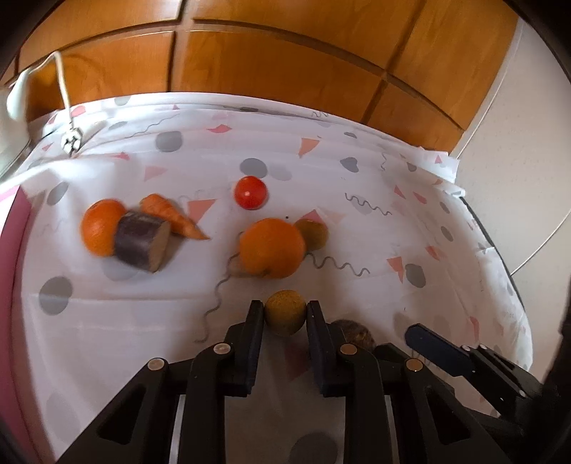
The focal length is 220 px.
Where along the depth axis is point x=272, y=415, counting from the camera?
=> The camera is 93 mm from point x=272, y=415.
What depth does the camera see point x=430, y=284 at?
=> About 195 mm from the camera.
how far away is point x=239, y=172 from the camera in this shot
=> Depth: 210 mm.
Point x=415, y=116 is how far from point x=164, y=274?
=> Approximately 580 mm.
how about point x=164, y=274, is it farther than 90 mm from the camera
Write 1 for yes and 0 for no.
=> 1
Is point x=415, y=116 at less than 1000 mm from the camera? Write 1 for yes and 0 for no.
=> 1
